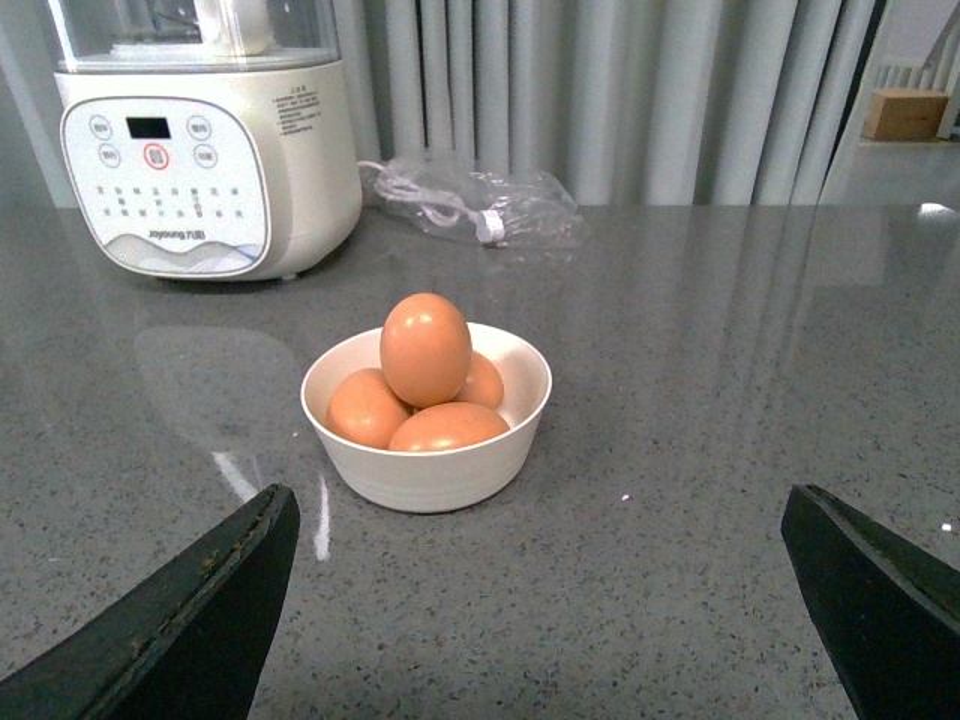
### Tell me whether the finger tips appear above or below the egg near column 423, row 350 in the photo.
Below.

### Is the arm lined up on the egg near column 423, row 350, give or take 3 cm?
No.

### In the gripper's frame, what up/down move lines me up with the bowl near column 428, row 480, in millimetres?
Down 97 mm.

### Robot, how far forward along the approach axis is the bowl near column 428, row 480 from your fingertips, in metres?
0.117 m.

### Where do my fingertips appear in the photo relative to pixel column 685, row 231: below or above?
Below.

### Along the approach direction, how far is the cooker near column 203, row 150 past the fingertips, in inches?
14.4 in.

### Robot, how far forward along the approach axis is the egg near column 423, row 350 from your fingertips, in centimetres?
15.6 cm.

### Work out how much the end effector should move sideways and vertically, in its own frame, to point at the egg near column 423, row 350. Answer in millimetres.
Left 34 mm / down 56 mm.

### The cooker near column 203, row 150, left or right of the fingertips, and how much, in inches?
Left 8.2 in.

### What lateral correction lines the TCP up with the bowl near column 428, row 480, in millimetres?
Left 31 mm.

